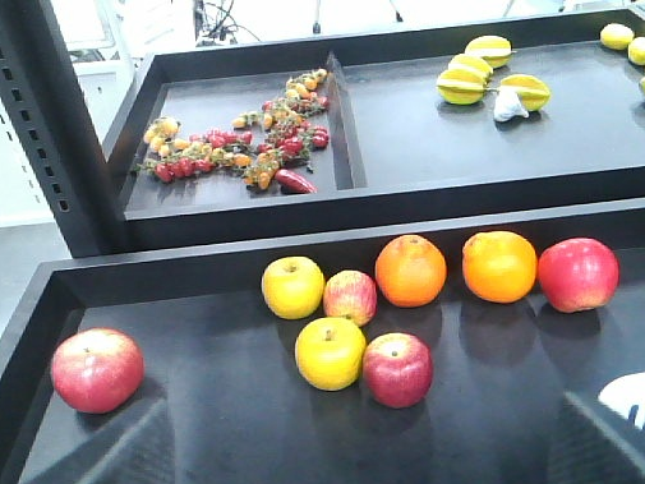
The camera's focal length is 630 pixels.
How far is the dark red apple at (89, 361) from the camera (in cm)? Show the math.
Actual size: about 9.1 cm
Endpoints: (67, 338), (126, 398)
Size in the image = sqrt((126 - 67)^2 + (398 - 338)^2) = 84 px
Depth = focal length * actual size / size in the image = 630 * 9.1 / 84 = 68.2 cm
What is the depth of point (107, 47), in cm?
130.5
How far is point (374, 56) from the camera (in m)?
1.451
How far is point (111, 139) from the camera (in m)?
1.087
